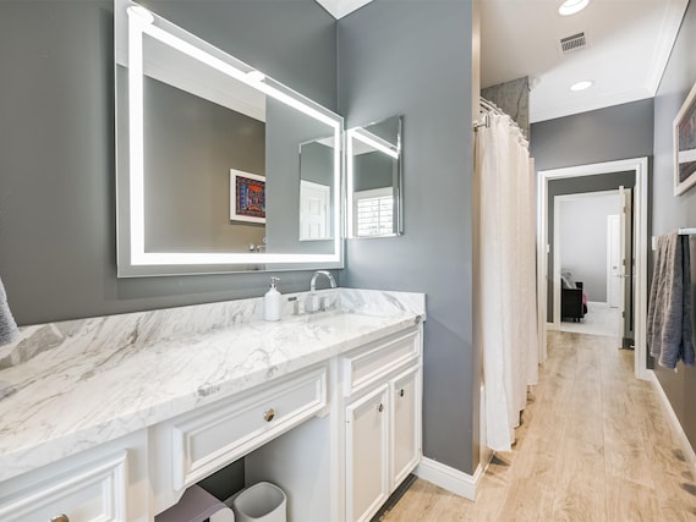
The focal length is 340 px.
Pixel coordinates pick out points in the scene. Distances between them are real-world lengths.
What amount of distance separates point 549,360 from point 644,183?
1.95m

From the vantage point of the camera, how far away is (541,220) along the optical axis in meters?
3.90

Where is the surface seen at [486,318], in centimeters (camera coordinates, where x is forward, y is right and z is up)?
(176, 70, -29)

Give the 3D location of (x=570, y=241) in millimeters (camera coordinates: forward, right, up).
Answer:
(7452, 4765, 421)

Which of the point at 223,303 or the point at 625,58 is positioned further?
the point at 625,58

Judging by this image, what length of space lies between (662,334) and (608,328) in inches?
172

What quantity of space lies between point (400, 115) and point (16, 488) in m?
1.91

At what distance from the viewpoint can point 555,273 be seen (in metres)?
5.27

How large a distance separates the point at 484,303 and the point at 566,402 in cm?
163

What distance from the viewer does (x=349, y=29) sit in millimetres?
2053

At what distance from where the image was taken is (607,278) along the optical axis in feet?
23.3

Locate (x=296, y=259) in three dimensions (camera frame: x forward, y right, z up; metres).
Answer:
(1.79, -0.27, 0.01)

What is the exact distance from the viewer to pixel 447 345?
5.56 feet

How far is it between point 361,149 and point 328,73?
51cm

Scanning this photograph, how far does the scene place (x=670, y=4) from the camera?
2047 mm

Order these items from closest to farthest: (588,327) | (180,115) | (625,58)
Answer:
1. (180,115)
2. (625,58)
3. (588,327)

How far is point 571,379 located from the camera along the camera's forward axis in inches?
125

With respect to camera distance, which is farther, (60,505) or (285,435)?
(285,435)

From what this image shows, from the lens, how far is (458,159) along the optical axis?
1.66 metres

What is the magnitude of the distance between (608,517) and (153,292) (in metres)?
2.11

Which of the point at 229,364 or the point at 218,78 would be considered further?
the point at 218,78

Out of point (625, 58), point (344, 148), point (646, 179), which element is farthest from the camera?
point (646, 179)

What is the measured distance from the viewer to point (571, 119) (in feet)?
11.8
